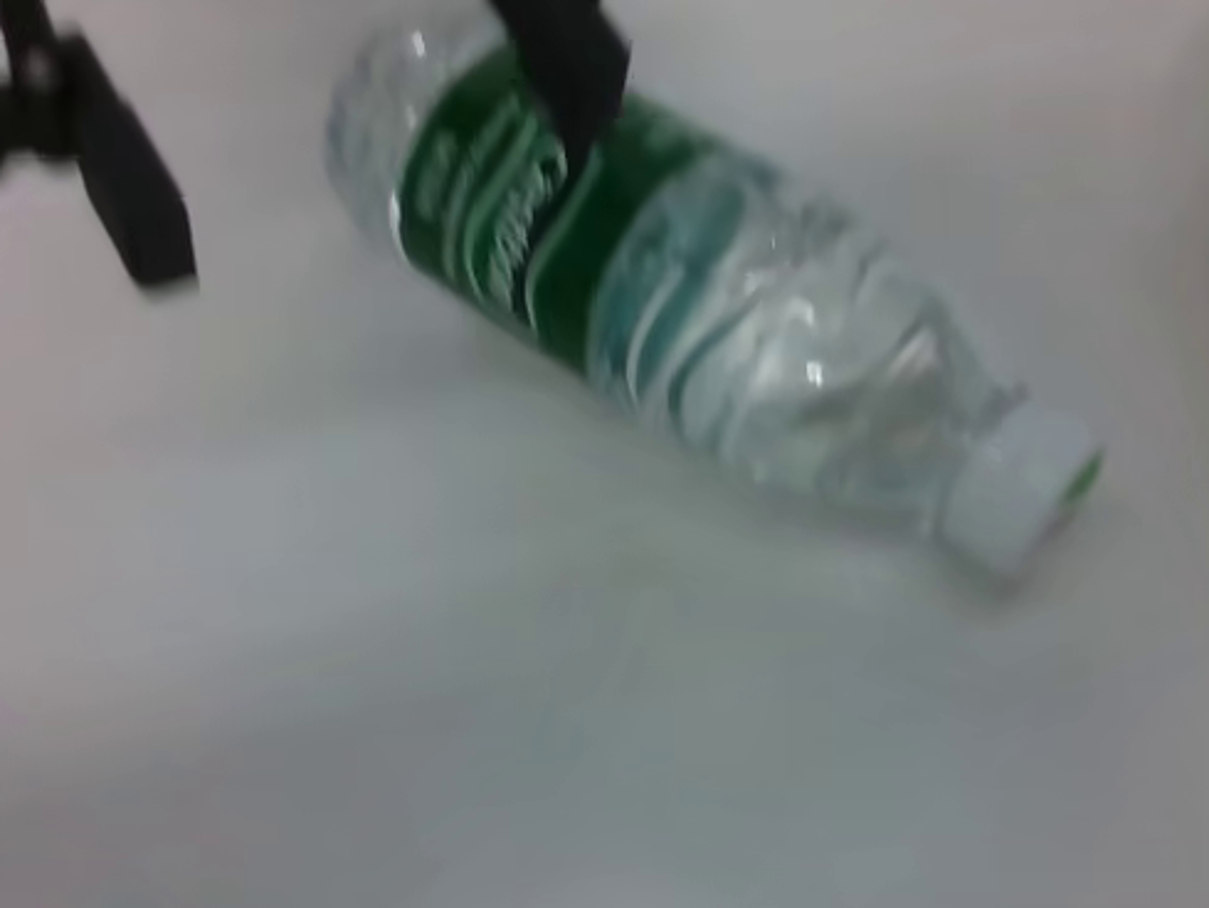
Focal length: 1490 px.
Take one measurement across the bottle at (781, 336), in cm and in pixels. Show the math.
Physical span ~ 18.1 cm
Edges: (339, 81), (1076, 507)
Span in the image = sqrt((1076 - 339)**2 + (507 - 81)**2) = 851 px
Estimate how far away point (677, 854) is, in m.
0.295
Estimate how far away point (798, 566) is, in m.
0.321
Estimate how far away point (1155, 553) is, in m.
0.314
